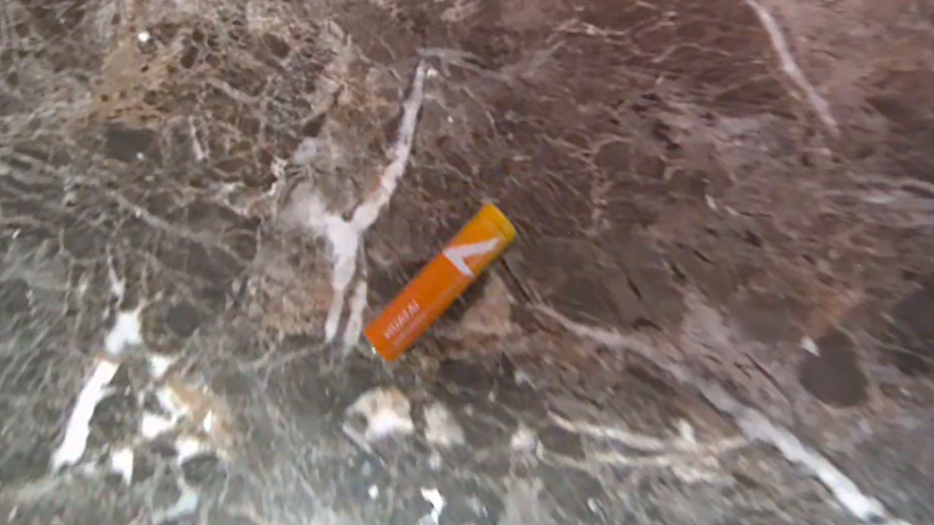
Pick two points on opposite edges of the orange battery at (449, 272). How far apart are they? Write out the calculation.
Real size: about 4.2 cm
Edge pixels: (375, 349), (504, 217)
Apparent size = sqrt((504 - 375)^2 + (349 - 217)^2) = 185 px
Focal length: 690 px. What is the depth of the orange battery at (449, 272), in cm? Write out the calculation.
Depth = focal length * real size / apparent size = 690 * 4.2 / 185 = 15.7 cm
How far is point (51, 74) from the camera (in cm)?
18.0
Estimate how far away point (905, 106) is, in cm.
17.7
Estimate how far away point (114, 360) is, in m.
0.17
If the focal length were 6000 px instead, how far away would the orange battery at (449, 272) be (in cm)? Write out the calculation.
Depth = focal length * real size / apparent size = 6000 * 4.2 / 185 = 136.2 cm
